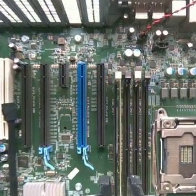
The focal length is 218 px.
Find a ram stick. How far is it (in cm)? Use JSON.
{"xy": [120, 141], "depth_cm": 23.8}
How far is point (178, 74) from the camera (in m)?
0.24
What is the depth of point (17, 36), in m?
0.24
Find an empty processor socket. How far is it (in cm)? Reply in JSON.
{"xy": [185, 155], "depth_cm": 24.3}
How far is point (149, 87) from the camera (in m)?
0.24
